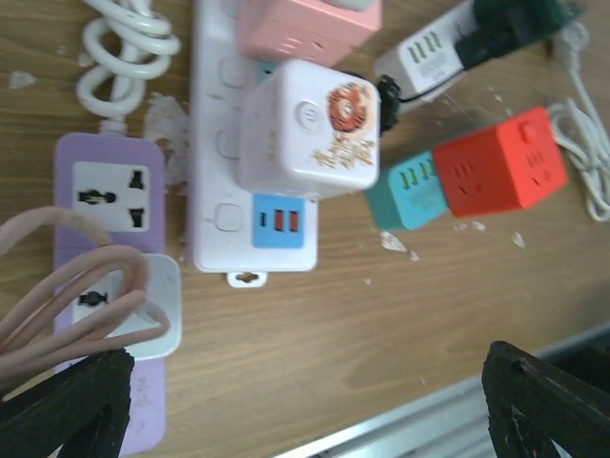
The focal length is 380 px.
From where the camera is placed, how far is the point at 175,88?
22.9cm

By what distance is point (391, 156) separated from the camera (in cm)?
31.1

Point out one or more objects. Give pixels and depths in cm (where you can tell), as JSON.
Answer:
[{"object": "cable", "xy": [57, 305]}, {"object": "purple strip", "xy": [105, 191], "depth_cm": 18.3}]

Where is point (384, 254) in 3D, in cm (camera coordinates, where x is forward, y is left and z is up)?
(30.3, -6.5, -1.7)

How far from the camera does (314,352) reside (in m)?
0.267

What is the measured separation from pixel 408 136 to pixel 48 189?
264 millimetres

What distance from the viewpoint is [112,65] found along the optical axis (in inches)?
7.59

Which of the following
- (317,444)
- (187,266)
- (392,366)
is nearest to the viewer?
(187,266)

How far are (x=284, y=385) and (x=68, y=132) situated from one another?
204 millimetres

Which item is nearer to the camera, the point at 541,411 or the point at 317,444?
the point at 541,411

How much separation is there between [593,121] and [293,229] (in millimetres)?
394

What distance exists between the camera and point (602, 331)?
46.7cm

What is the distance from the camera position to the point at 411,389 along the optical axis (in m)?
0.310

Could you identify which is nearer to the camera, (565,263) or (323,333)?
(323,333)

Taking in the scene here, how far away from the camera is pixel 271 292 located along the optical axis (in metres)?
0.254

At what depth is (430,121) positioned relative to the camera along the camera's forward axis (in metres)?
0.334

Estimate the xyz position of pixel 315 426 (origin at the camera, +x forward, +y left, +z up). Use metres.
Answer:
(0.265, -0.008, -0.138)

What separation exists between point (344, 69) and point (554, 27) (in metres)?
0.161
